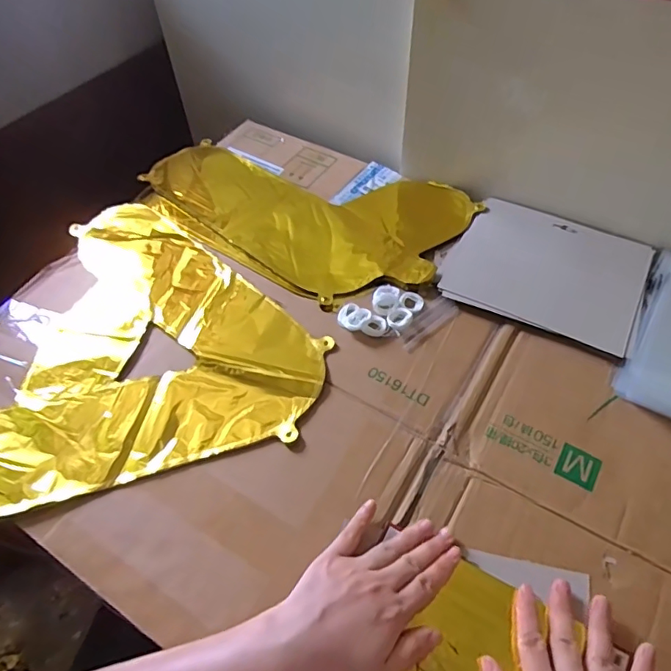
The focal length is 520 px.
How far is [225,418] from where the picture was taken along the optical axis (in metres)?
0.491

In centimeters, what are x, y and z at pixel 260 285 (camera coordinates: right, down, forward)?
(-8.4, -5.5, 58.5)

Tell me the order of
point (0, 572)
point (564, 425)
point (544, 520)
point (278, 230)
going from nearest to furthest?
point (544, 520) → point (564, 425) → point (278, 230) → point (0, 572)

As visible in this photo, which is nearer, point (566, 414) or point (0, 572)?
point (566, 414)

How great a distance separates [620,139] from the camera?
0.643 meters

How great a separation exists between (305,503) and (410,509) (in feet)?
0.290

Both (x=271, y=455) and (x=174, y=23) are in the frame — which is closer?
(x=271, y=455)

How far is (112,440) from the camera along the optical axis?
0.480 m

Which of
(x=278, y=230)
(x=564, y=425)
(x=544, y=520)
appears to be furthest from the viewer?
(x=278, y=230)

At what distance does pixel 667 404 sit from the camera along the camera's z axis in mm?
493

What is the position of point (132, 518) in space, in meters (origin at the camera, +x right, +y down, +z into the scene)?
(-0.170, 0.154, 0.440)

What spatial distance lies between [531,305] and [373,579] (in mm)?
331

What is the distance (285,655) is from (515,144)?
0.617 meters

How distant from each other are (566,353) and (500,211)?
0.209m

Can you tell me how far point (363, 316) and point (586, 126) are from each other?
1.258ft

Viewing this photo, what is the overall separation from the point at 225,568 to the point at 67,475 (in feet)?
0.544

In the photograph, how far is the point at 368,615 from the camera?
36.2 cm

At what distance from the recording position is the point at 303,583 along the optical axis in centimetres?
38.5

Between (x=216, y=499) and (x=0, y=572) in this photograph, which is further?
(x=0, y=572)

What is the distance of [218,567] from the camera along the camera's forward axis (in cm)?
41.6

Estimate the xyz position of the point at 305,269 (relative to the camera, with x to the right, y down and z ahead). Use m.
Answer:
(-0.035, -0.076, 0.600)

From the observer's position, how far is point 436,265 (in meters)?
0.601

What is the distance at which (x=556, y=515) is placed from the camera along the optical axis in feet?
1.429
